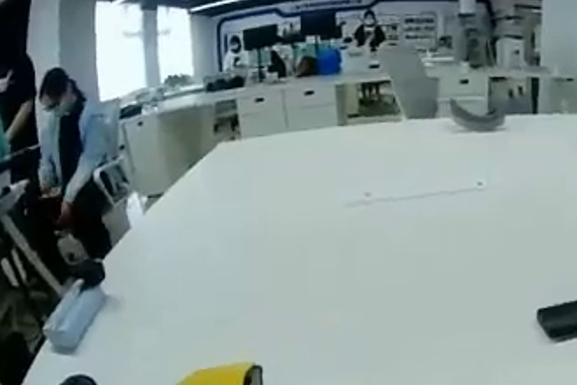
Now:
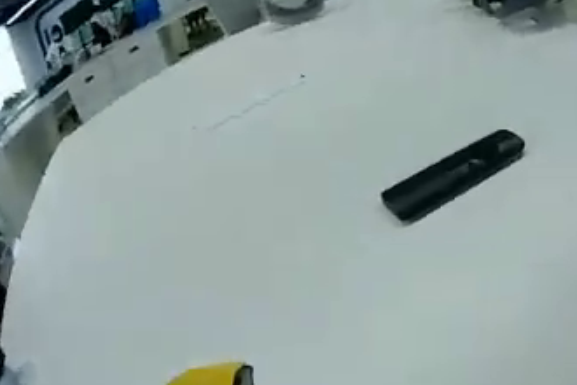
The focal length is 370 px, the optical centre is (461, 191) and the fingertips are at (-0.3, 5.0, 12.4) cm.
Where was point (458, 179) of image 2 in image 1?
out of view
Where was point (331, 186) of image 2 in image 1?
[491, 291]
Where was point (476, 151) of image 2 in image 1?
out of view
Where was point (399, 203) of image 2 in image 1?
[551, 323]
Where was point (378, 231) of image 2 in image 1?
[528, 343]
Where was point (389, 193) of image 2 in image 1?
[544, 311]
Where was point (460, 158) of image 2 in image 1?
out of view
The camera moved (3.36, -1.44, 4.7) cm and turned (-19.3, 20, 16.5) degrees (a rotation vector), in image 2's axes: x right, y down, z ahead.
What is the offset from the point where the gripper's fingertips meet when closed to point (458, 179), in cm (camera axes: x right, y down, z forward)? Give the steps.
Same point in image 1: out of view, so can't triangulate
Depth by eye ~ 33.1 cm
Right of the camera = (x - centre x) * depth / focal length = (458 - 461) * 33.1 / 370 = -0.3 cm
Down from the camera = (y - centre y) * depth / focal length = (179 - 191) * 33.1 / 370 = -1.1 cm
Offset = (right, down, depth) - fingertips = (-0.3, -1.1, 33.1) - (-0.3, 5.0, 12.4) = (0.0, -6.1, 20.7) cm
Is that point where the fingertips would close? no
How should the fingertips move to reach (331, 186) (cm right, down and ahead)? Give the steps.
Same point in image 1: (491, 291)
Lens distortion: too large to triangulate
Depth by eye ~ 34.9 cm
Right of the camera ~ -12.8 cm
Down from the camera ~ -0.5 cm
Offset = (right, down, depth) - fingertips = (-12.8, -0.5, 34.9) - (-0.3, 5.0, 12.4) = (-12.5, -5.5, 22.5) cm
Is that point where the fingertips would close? no
